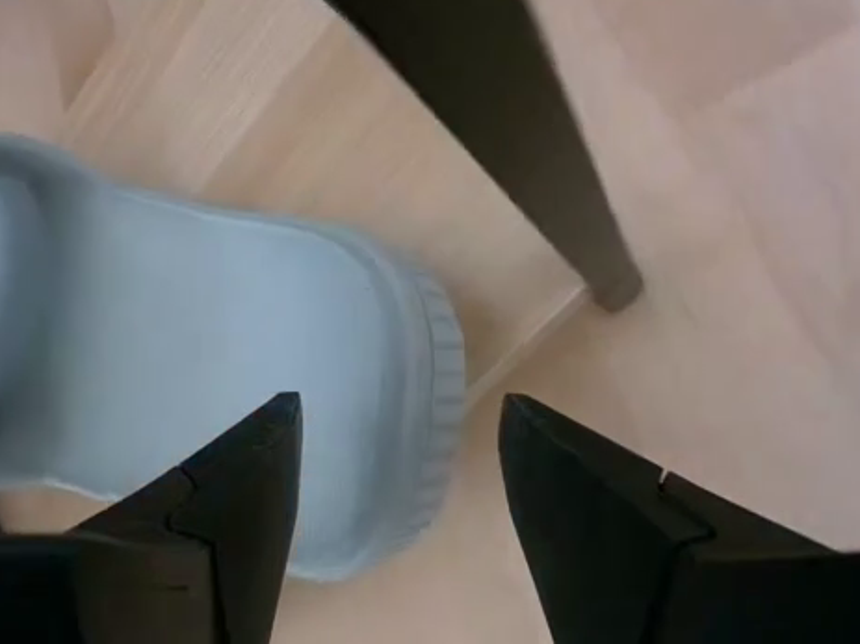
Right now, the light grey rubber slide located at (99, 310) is 12 cm from the gripper tips.
